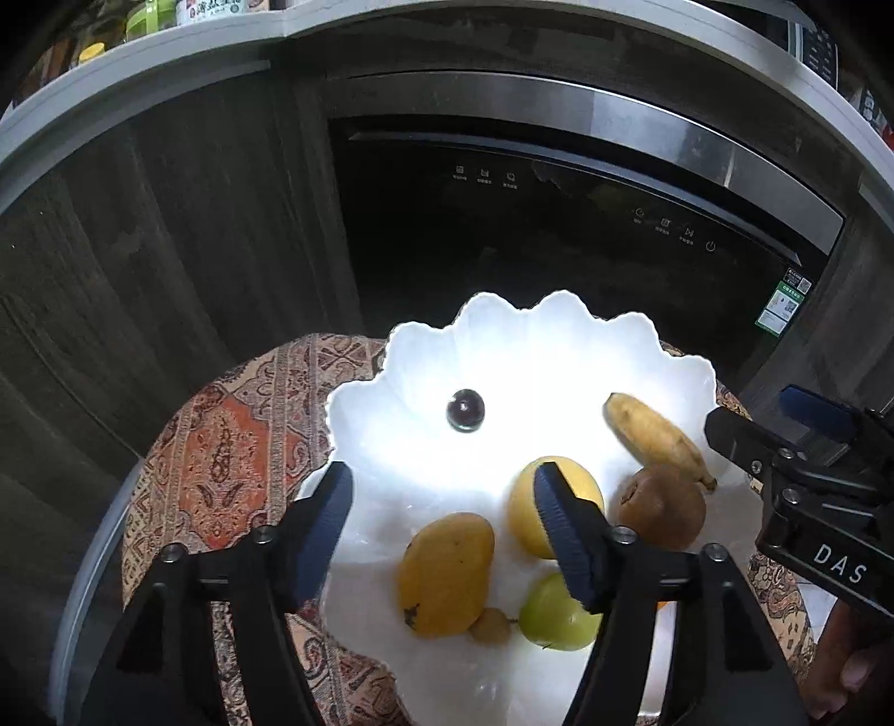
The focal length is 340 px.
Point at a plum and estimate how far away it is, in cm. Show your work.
Position in the image: (465, 411)
Opposite edges: (465, 388), (465, 432)
Apparent size = 432 - 388 = 44 px
Physical size ≈ 2.9 cm
Distance from the camera = focal length × physical size / apparent size = 340 × 2.9 / 44 = 22.4 cm
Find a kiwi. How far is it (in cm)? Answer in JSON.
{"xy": [662, 509], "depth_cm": 15.5}
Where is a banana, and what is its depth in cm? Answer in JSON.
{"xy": [657, 439], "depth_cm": 19.8}
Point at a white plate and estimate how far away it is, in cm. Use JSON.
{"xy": [559, 319], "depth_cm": 23.9}
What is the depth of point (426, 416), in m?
0.22
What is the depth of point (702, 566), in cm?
5.7
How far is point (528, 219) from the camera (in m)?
0.33
